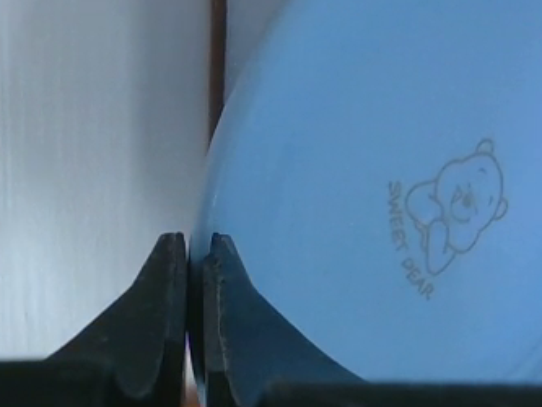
**How far away from the viewer does the point at (212, 274) sit?
Options: 11.5 centimetres | 4.2 centimetres | 6.9 centimetres**
11.5 centimetres

**Checking: how far is the point at (383, 254) from my camera right now?
Options: 32.4 centimetres | 10.9 centimetres | 18.8 centimetres**
18.8 centimetres

**At what distance from the camera does the point at (477, 194) appear?
Options: 140.6 centimetres | 38.1 centimetres | 19.9 centimetres | 73.2 centimetres**
19.9 centimetres

**From the camera, how far is the point at (410, 201)?
Options: 9.9 centimetres | 18.7 centimetres**
18.7 centimetres

**Give me the range from the camera to the point at (214, 116).
Options: 35.3 centimetres | 19.0 centimetres | 65.8 centimetres**
19.0 centimetres

**Please report the distance between the lens and the point at (362, 145).
Options: 33.2 centimetres | 17.3 centimetres | 122.5 centimetres | 63.7 centimetres**
17.3 centimetres

